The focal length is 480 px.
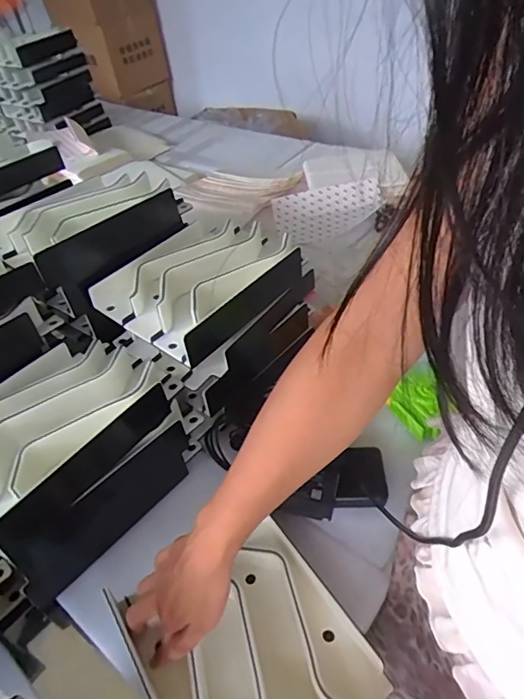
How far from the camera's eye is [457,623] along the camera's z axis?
345mm

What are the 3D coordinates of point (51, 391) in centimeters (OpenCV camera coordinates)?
(-25.5, 5.1, 58.5)

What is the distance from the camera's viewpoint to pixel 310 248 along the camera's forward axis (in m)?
1.00

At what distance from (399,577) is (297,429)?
0.820 feet

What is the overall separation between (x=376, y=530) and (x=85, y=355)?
1.363ft

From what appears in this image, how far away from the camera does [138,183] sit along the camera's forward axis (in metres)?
0.70

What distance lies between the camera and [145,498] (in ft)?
1.92

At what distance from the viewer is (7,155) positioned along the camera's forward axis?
684 mm

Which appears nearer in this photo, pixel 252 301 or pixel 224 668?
pixel 224 668

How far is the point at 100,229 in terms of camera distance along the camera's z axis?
60.9 centimetres

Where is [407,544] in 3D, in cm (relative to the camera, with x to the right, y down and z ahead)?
(14.5, 19.5, 48.1)

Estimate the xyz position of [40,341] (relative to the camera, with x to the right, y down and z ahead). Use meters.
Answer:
(-0.277, -0.010, 0.603)

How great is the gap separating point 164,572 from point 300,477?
6.43 inches

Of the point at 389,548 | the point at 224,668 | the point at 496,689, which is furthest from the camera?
the point at 389,548

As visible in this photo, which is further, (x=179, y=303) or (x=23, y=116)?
(x=23, y=116)

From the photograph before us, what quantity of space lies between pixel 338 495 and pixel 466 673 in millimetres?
233

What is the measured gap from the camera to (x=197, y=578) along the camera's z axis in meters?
0.40

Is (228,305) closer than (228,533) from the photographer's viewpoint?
No

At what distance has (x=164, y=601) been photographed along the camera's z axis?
42.5 centimetres

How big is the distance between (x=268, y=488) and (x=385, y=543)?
234mm

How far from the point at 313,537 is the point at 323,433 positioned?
23.3 centimetres

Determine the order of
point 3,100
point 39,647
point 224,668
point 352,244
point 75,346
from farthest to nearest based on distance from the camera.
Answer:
point 3,100 > point 352,244 > point 75,346 > point 39,647 > point 224,668

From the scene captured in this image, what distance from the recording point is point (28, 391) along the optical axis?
1.865 ft
